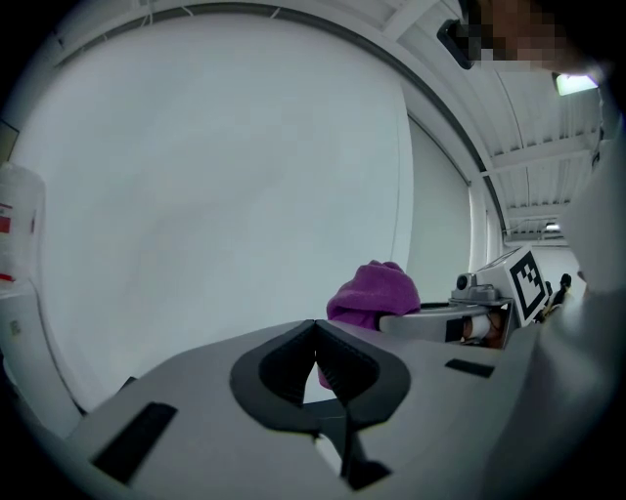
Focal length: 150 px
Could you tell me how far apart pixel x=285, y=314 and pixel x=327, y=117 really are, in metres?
About 0.645 m, straight-line.

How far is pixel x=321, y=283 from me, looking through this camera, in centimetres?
About 40.0 cm.

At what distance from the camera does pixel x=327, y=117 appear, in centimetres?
About 41.0 cm.

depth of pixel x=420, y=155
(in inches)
Somewhere near 35.5 in.

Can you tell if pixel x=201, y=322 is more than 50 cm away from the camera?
No

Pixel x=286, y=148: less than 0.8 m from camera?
Yes

